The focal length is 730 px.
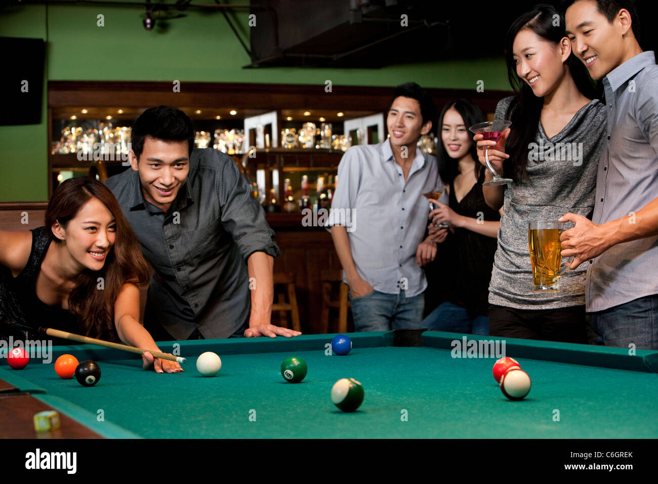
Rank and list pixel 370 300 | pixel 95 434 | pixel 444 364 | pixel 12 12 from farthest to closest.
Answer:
pixel 12 12
pixel 370 300
pixel 444 364
pixel 95 434

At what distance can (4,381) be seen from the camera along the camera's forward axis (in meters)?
1.54

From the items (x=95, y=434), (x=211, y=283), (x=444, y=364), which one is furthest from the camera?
(x=211, y=283)

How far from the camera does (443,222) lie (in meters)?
3.52

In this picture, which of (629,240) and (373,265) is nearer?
(629,240)

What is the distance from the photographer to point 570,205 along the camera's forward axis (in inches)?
98.7

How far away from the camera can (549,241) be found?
88.7 inches

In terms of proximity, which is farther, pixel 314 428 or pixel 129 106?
pixel 129 106

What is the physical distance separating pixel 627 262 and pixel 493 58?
618 cm

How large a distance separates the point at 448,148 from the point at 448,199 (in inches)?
10.7

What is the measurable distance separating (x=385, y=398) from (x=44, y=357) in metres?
1.15

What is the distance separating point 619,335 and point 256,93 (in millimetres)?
5315

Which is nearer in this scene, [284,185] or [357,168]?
[357,168]

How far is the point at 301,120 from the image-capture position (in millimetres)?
7582

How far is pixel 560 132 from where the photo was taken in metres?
2.50

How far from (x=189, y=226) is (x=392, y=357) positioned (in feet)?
3.79

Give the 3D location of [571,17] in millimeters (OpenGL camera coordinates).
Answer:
(751, 695, -2277)

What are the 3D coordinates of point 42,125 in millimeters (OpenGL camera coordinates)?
(-2601, 1055, -6672)

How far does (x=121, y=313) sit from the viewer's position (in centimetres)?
255

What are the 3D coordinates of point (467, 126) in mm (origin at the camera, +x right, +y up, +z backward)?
(673, 560, -3568)

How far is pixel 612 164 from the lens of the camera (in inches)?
90.1

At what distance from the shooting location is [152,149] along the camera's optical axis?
2.75 m

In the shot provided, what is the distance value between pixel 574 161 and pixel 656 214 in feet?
1.60
